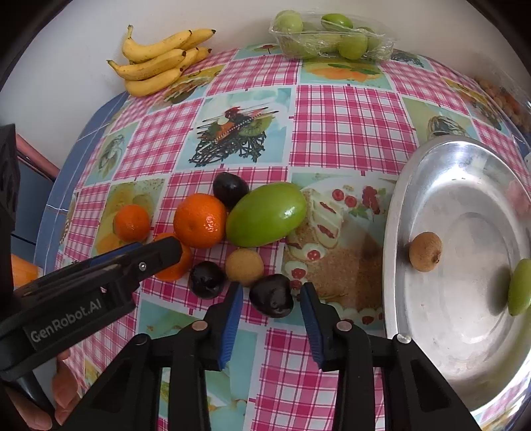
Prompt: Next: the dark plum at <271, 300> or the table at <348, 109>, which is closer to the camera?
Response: the dark plum

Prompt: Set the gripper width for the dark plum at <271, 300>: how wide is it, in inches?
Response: 1 in

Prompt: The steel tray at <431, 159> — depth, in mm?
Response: 110 mm

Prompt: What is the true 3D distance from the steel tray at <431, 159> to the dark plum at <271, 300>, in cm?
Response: 15 cm

